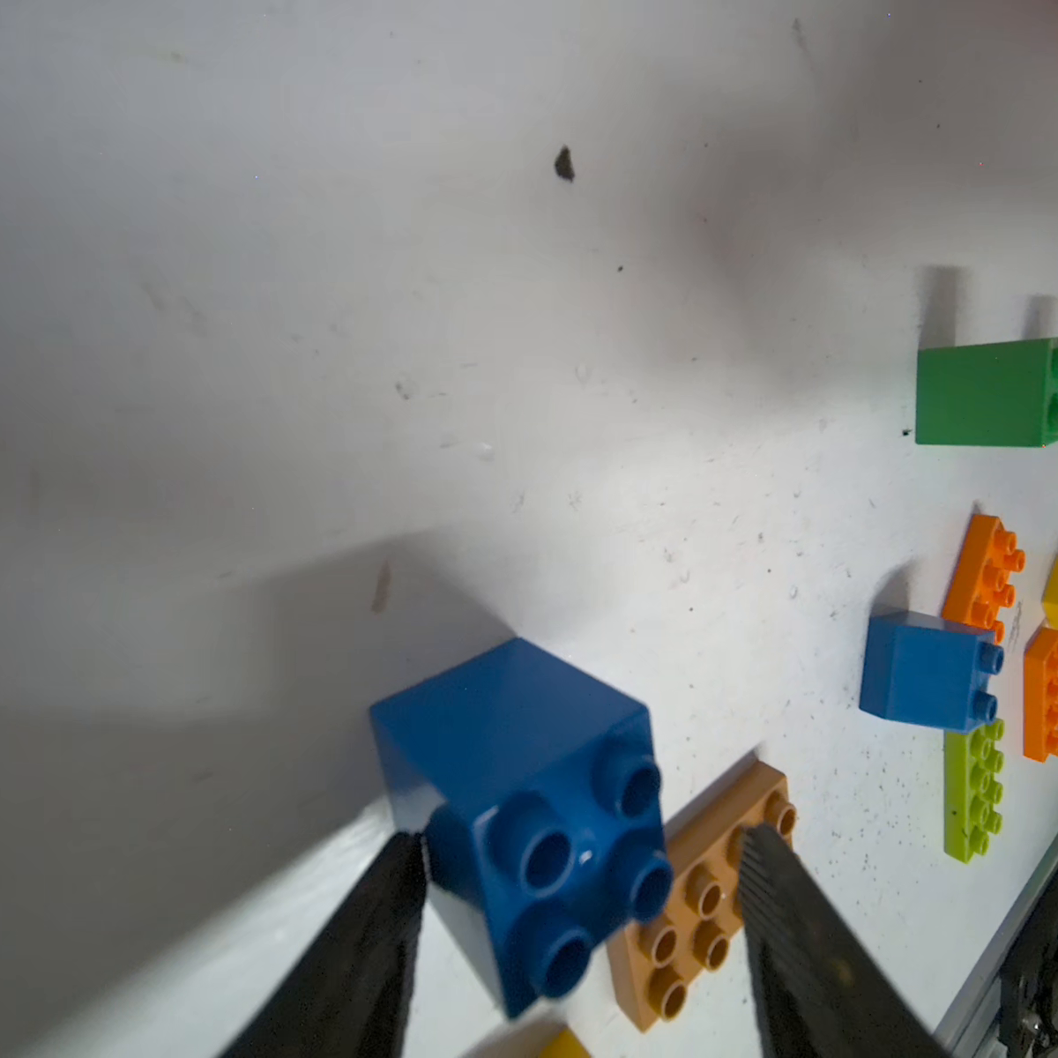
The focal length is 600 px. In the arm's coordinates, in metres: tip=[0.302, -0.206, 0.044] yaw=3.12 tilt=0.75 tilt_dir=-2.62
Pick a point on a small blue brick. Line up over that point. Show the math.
Small blue brick: at (512, 732)
Where the gripper would land: (577, 853)
Offset right in the picture ≈ -0.010 m
Offset up in the picture ≈ 0.021 m
Picture right, in the arm's axes = (cos(yaw), sin(yaw)) = (cos(3.12), sin(3.12)) = (-1.000, 0.022)
Picture up, in the arm's axes = (-sin(yaw), cos(yaw)) = (-0.022, -1.000)
Move = offset right × picture right + offset up × picture up = -0.010 × (-1.000, 0.022) + 0.021 × (-0.022, -1.000) = (0.010, -0.021) m
New position = tip + move = (0.302, -0.206) + (0.010, -0.021) = (0.312, -0.227) m
Distance to move = √(0.010² + (-0.021)²) = 0.023 m
Already lined up (within 0.02 m)? 0.023 ≥ 0.02, so no
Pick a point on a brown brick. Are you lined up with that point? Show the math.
Brown brick: at (696, 906)
Where the gripper would land: (577, 853)
Offset right in the picture ≈ 0.051 m
Offset up in the picture ≈ -0.044 m
Picture right, in the arm's axes = (cos(yaw), sin(yaw)) = (cos(3.12), sin(3.12)) = (-1.000, 0.022)
Picture up, in the arm's axes = (-sin(yaw), cos(yaw)) = (-0.022, -1.000)
Move = offset right × picture right + offset up × picture up = 0.051 × (-1.000, 0.022) + (-0.044) × (-0.022, -1.000) = (-0.050, 0.045) m
New position = tip + move = (0.302, -0.206) + (-0.050, 0.045) = (0.252, -0.161) m
Distance to move = √((-0.050)² + 0.045²) = 0.067 m
Lined up (within 0.02 m)? 0.067 ≥ 0.02, so no
